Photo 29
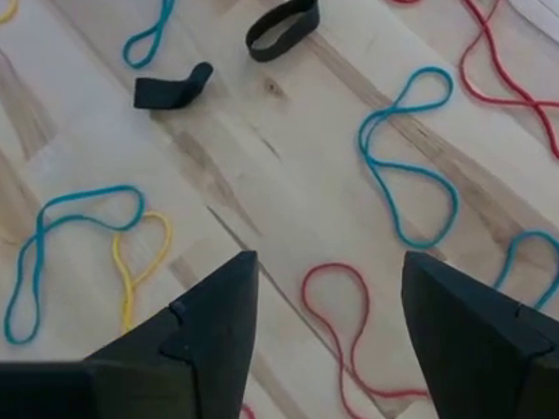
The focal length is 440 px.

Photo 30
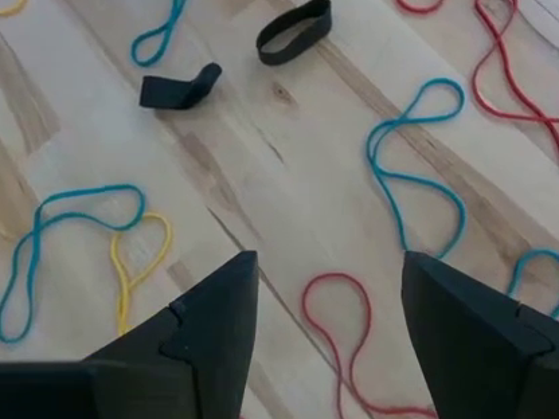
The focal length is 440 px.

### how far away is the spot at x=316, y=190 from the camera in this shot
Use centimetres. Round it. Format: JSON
{"answer_cm": 27}

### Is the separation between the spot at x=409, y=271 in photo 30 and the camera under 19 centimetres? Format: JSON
{"answer": true}

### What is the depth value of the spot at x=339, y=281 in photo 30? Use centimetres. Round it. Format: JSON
{"answer_cm": 26}

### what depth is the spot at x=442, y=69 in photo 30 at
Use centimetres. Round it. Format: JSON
{"answer_cm": 27}

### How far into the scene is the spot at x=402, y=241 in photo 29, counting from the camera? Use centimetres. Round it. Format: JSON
{"answer_cm": 26}

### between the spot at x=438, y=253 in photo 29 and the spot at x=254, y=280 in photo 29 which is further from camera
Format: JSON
{"answer": "spot at x=438, y=253 in photo 29"}

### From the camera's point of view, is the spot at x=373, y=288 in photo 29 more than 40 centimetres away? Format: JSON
{"answer": false}

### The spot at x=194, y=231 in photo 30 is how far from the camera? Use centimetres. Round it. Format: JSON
{"answer_cm": 28}

